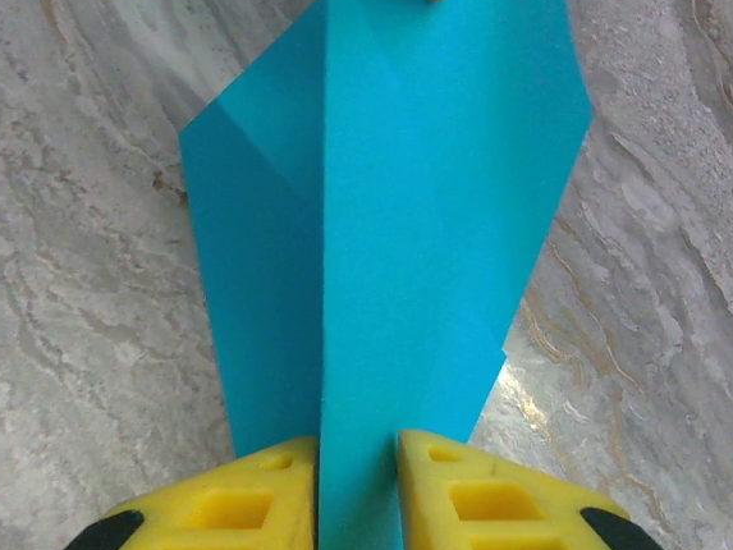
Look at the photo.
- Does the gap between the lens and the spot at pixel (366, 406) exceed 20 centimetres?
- no
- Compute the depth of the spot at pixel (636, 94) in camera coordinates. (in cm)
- That's 18.8 centimetres.
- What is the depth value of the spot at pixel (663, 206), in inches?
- 6.8 inches, roughly.
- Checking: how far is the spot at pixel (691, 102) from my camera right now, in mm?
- 198 millimetres, roughly.
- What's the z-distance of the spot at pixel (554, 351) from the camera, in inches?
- Looks like 5.5 inches.
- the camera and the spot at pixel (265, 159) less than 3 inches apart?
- no
